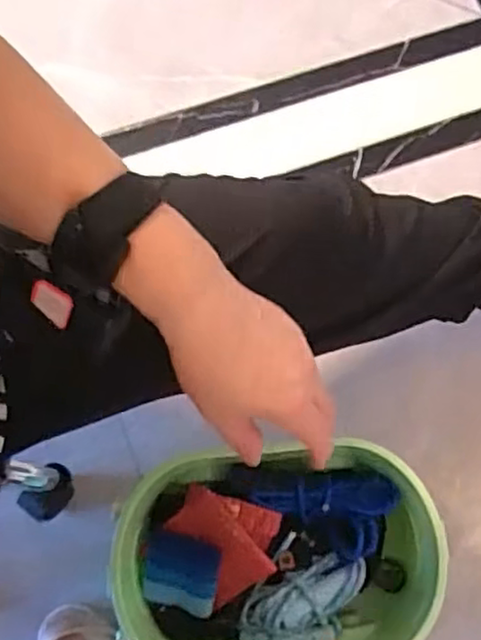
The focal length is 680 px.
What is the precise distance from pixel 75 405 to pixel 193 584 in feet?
0.818

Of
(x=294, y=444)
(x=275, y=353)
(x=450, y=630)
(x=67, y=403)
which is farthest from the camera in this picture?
(x=450, y=630)

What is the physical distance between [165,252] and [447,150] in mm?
643

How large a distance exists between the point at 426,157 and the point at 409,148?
0.026m

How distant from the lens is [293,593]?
2.136ft

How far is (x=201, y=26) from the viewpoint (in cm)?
94.5

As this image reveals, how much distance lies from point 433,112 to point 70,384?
0.636m

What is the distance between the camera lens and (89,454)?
2.537 ft

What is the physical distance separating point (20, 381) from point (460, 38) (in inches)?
30.08

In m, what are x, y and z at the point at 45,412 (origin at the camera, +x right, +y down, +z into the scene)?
(-0.148, 0.071, 0.523)

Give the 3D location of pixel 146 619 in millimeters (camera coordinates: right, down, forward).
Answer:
(-91, 290, 654)

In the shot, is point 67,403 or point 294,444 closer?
point 67,403

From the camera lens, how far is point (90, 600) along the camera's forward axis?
739mm

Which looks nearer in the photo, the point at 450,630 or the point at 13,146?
the point at 13,146

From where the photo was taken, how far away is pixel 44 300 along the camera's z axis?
389 millimetres

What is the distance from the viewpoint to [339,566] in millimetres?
668

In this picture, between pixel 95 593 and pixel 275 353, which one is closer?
pixel 275 353

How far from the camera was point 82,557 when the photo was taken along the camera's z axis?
2.445 feet

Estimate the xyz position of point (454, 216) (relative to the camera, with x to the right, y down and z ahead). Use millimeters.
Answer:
(205, -99, 653)

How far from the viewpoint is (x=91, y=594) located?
0.741m

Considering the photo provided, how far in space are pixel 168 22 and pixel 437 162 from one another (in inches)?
16.24

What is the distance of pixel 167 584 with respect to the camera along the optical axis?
0.669 m

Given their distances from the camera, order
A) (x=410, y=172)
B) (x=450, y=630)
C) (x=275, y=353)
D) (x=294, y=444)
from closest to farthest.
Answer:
1. (x=275, y=353)
2. (x=294, y=444)
3. (x=450, y=630)
4. (x=410, y=172)
